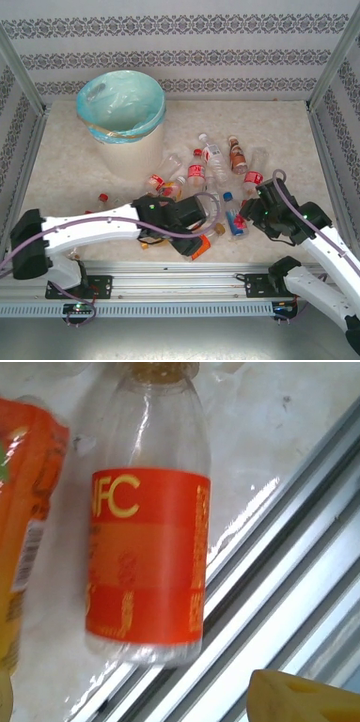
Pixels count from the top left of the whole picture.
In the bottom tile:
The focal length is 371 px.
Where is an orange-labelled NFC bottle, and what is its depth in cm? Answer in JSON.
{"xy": [147, 558], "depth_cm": 15.6}
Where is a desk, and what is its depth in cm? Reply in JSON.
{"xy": [274, 426], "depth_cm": 21.7}
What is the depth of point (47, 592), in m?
0.21
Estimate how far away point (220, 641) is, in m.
0.23
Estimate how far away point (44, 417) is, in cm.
15.2
